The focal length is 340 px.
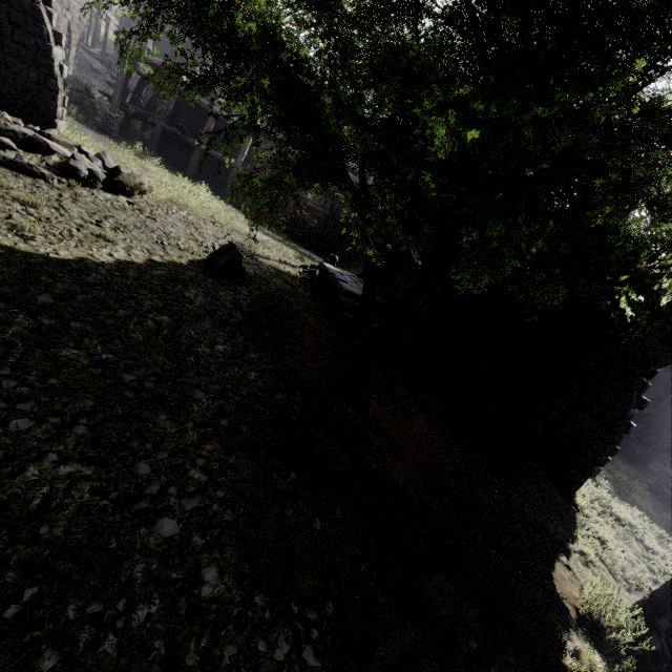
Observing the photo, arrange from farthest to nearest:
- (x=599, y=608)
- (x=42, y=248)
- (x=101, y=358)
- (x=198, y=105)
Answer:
(x=198, y=105) > (x=42, y=248) > (x=599, y=608) > (x=101, y=358)

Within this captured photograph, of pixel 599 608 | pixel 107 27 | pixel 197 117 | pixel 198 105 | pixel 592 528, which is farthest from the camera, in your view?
pixel 107 27

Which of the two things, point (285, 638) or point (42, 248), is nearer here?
point (285, 638)

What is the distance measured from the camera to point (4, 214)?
22.8 feet

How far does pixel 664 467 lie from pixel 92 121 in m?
39.0

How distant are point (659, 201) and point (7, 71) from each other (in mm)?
16703

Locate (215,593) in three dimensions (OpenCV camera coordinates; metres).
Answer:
(-1.23, 2.65, 3.45)

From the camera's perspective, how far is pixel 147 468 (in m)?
4.15

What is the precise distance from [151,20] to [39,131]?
25.3 feet

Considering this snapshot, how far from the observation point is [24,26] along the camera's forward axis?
33.1ft

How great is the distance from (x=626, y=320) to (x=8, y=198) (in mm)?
14021

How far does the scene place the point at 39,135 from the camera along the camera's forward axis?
9461 millimetres

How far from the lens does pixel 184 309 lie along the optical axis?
7.60 meters

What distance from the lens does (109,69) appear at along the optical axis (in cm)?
3116

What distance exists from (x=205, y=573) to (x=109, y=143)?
2008 cm

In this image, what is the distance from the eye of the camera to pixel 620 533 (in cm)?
1074

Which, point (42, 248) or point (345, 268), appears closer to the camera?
point (42, 248)

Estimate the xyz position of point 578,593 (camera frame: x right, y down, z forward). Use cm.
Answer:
(468, 498, 650)

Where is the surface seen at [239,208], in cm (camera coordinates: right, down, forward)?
(-605, -803, 2116)

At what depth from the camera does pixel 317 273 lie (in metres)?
16.2

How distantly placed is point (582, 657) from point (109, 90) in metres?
41.5

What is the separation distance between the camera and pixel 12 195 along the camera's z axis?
7.68m

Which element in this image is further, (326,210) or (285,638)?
(326,210)
